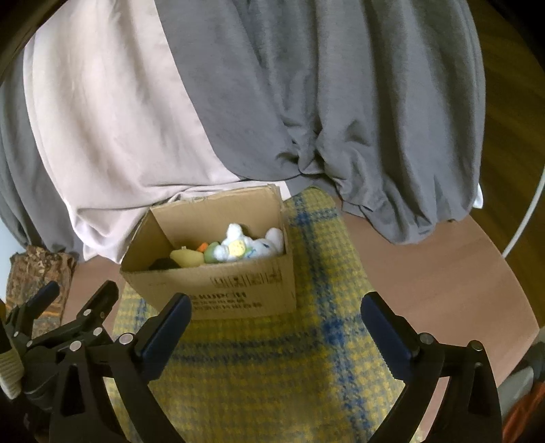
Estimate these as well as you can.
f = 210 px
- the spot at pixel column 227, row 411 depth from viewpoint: 21.6 cm
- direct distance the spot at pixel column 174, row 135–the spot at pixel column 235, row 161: 16.1 cm
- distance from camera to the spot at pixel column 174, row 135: 39.2 cm
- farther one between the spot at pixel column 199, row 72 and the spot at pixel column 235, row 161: The spot at pixel column 235, row 161
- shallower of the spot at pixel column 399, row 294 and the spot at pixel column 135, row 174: The spot at pixel column 399, row 294
